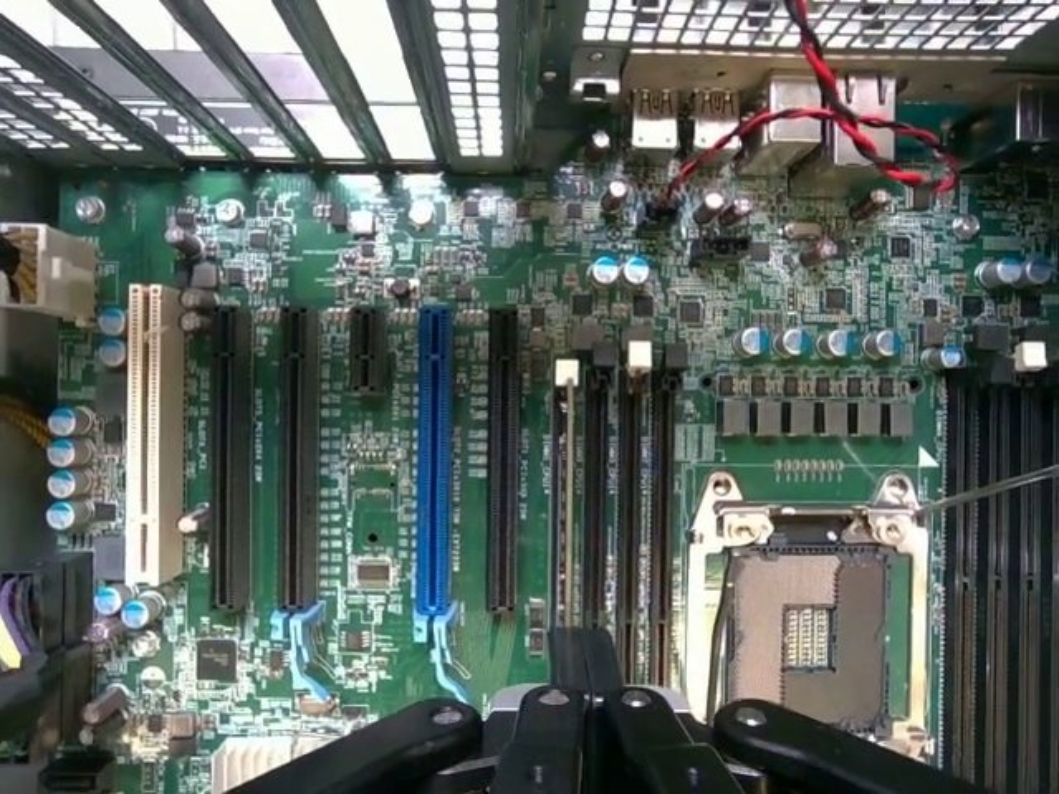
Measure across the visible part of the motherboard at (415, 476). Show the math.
Actual size: about 27.1 cm
Edge pixels: (51, 486), (944, 462)
Size in the image = sqrt((944 - 51)^2 + (486 - 462)^2) = 893 px
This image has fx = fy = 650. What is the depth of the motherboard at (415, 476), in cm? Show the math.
Distance = focal length * actual size / size in the image = 650 * 27.1 / 893 = 19.7 cm
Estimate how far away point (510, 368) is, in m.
0.191
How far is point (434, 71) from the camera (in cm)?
13.9
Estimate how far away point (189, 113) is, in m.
0.163
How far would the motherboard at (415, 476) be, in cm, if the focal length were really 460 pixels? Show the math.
Distance = focal length * actual size / size in the image = 460 * 27.1 / 893 = 14.0 cm
